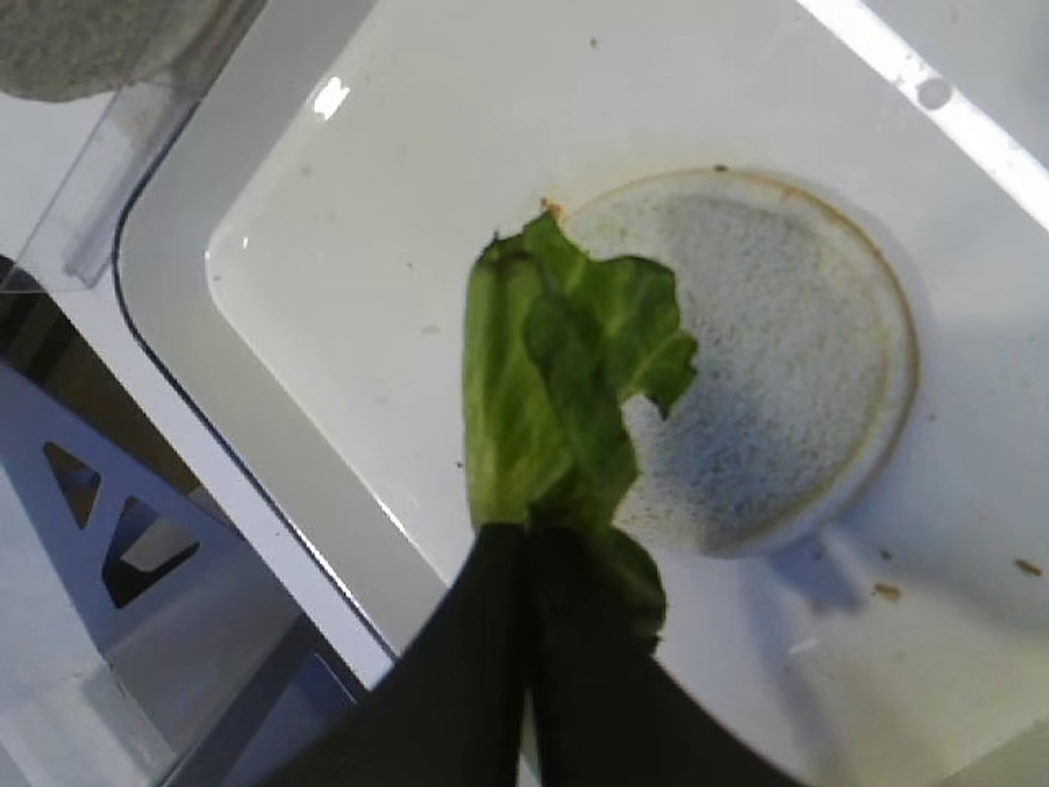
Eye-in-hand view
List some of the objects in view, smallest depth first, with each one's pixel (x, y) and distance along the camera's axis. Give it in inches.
round speckled plate: [808, 358]; 6.6 in
gray speckled bowl: [49, 50]; 7.6 in
white plastic tray: [297, 263]; 9.0 in
clear plastic container: [69, 246]; 9.5 in

